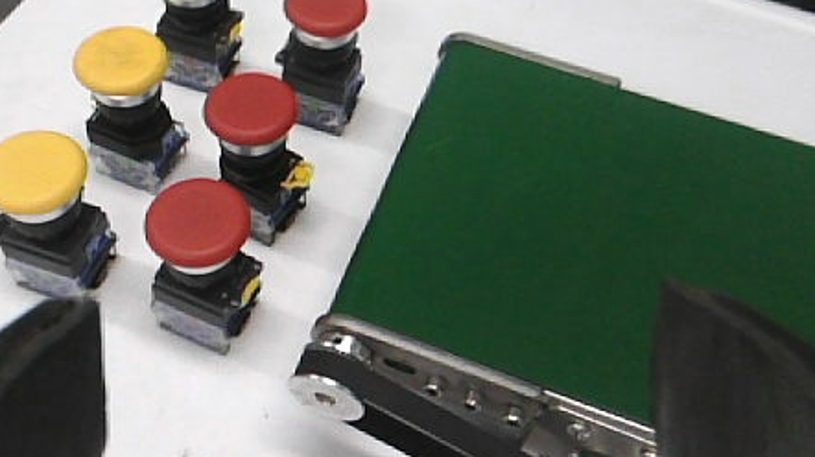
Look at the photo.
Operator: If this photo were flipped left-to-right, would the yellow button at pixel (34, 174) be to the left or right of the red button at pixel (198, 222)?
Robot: right
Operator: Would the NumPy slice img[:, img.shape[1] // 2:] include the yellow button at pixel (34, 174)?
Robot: no
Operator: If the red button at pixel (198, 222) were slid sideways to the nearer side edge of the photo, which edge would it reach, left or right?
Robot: left
